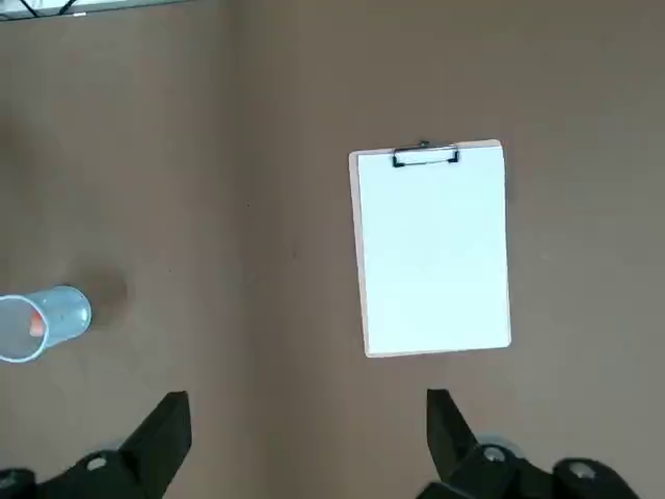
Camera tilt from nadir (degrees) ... 4°
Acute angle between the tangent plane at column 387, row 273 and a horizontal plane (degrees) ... 0°
